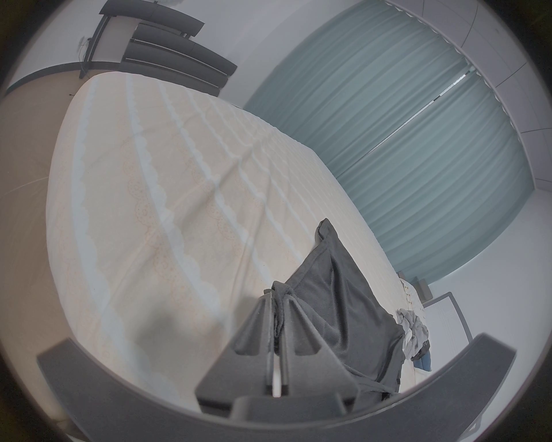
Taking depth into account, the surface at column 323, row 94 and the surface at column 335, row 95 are 142 millimeters apart.
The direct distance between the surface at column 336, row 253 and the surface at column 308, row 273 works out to 133 millimeters.
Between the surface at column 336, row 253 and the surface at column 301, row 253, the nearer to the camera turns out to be the surface at column 301, row 253.
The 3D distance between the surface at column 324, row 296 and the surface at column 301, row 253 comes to 79 millimeters.
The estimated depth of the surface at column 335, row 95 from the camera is 1246 millimeters.
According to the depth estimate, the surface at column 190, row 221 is 136 millimeters from the camera.
